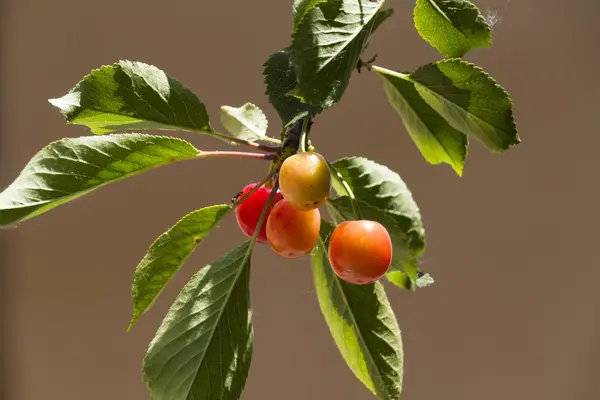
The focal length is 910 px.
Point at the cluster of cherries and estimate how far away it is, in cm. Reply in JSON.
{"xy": [304, 222], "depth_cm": 27.1}
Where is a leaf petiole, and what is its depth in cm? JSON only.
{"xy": [254, 145], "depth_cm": 29.7}
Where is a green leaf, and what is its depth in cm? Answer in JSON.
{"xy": [133, 101], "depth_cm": 27.2}
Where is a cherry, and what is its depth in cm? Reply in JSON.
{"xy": [360, 251], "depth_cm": 25.9}
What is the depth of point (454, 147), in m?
0.305
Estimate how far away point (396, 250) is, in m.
0.277
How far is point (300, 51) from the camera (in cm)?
24.3
